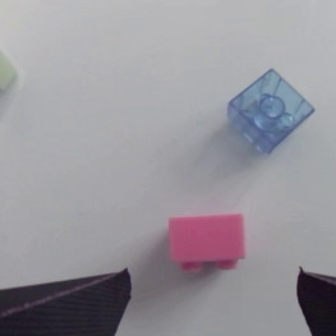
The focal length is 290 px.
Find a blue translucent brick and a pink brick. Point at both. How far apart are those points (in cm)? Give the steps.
Blue translucent brick: at (269, 110), depth ≈ 13.5 cm
Pink brick: at (207, 238), depth ≈ 11.9 cm
Gap in the image plane ≈ 6.7 cm
Depth gap = 13.5 - 11.9 = 1.6 cm
Straight-line distance = √(gap in the image plane² + depth gap²) = √(6.7² + 1.6²) = 6.9 cm
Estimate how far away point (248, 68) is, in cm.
15.9
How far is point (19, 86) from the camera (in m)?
0.159
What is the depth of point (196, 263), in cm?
12.3
